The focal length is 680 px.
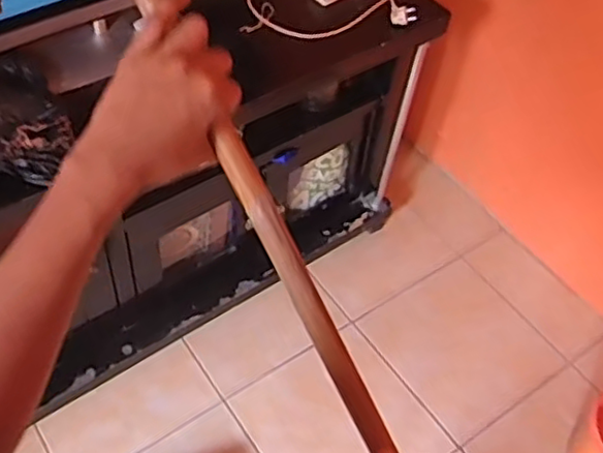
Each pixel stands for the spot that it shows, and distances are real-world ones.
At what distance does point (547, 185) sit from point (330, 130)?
773mm

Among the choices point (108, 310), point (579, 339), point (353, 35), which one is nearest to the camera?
point (353, 35)

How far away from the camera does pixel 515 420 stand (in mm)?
1711

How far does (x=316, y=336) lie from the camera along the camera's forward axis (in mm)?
555

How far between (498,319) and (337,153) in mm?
612

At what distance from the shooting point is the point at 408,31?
1.402 metres

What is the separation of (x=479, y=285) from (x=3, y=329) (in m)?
1.628

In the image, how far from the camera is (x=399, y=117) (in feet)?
5.494

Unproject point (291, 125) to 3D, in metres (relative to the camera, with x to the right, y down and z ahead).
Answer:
(-0.023, -0.230, 1.548)

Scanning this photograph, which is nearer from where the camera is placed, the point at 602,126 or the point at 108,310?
the point at 108,310

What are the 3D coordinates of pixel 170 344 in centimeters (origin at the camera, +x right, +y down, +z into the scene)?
(-32.5, 29.3, 169.1)

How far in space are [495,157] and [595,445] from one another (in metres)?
0.876

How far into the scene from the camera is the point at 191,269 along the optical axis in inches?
65.43

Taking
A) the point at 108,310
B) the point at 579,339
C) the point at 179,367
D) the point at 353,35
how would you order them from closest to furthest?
the point at 353,35, the point at 108,310, the point at 179,367, the point at 579,339

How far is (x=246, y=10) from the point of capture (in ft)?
4.535

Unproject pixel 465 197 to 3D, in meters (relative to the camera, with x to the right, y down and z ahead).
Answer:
(0.489, -0.090, 2.078)

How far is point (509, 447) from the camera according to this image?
168.7 centimetres

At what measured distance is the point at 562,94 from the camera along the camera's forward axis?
6.094 ft

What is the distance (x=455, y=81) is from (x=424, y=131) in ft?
0.716

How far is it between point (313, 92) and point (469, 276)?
2.333 feet

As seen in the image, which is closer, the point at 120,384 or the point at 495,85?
the point at 120,384

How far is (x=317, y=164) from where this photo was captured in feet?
5.816
